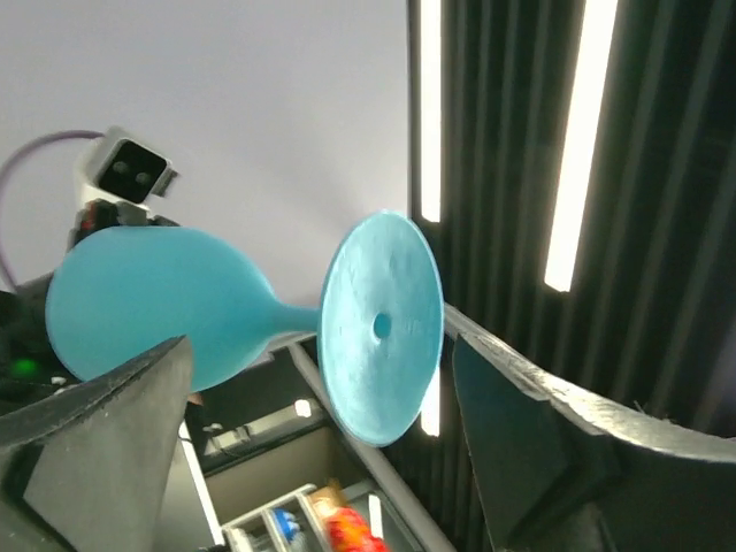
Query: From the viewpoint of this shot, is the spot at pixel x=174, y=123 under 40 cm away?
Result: no
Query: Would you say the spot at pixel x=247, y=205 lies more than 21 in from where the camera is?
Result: yes
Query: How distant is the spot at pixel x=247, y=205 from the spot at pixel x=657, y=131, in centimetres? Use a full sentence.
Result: The estimated distance from the spot at pixel x=247, y=205 to the spot at pixel x=657, y=131 is 146.1 cm.
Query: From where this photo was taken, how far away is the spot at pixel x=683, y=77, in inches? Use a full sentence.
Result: The estimated depth of the spot at pixel x=683, y=77 from the camera is 61.3 in.
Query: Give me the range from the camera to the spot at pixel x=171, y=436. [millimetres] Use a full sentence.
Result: Relative to the camera, the spot at pixel x=171, y=436 sits at a depth of 123 mm.
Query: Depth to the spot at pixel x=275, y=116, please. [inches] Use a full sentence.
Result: From where the picture was taken, the spot at pixel x=275, y=116 is about 29.0 in away.
